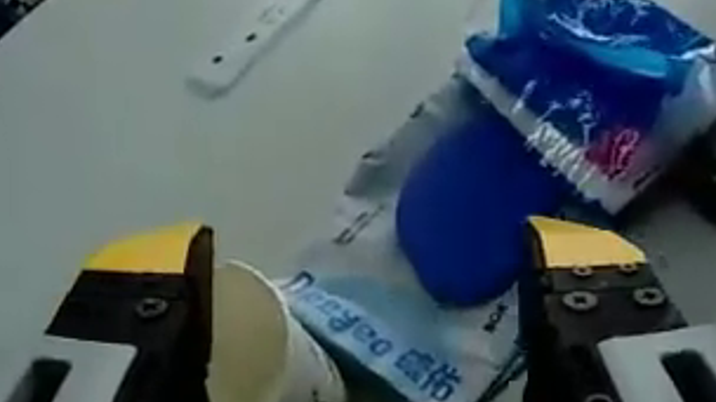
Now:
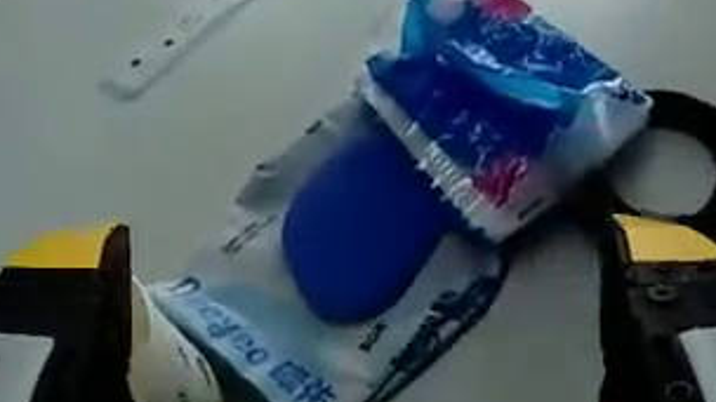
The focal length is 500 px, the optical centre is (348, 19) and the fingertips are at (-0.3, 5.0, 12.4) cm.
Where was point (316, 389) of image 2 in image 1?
[441, 374]
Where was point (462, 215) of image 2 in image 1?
[576, 188]
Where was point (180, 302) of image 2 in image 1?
[296, 298]
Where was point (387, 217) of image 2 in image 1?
[500, 196]
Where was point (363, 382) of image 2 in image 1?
[489, 363]
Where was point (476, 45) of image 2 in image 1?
[574, 20]
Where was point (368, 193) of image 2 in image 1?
[478, 174]
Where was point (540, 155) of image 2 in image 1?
[651, 125]
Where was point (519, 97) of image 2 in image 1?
[626, 67]
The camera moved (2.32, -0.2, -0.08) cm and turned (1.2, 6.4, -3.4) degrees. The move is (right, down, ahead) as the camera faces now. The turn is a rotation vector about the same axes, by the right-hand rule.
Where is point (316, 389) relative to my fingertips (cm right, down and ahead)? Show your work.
Same point in image 1: (441, 374)
Lens distortion: too large to triangulate
Depth by eye ≈ 15.8 cm
Right of the camera ≈ -1.3 cm
Down from the camera ≈ 14.7 cm
From the fingertips = (right, down, depth) - fingertips = (-1.3, 14.7, 15.8) - (-0.3, 5.0, 12.4) = (-1.0, 9.7, 3.4) cm
Would the fingertips close on that exact spot? no
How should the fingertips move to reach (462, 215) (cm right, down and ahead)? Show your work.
Same point in image 1: (576, 188)
Lens distortion: too large to triangulate
Depth by eye ≈ 20.3 cm
Right of the camera ≈ 5.0 cm
Down from the camera ≈ 8.6 cm
From the fingertips = (right, down, depth) - fingertips = (5.0, 8.6, 20.3) - (-0.3, 5.0, 12.4) = (5.3, 3.6, 7.9) cm
Would the fingertips close on that exact spot? no
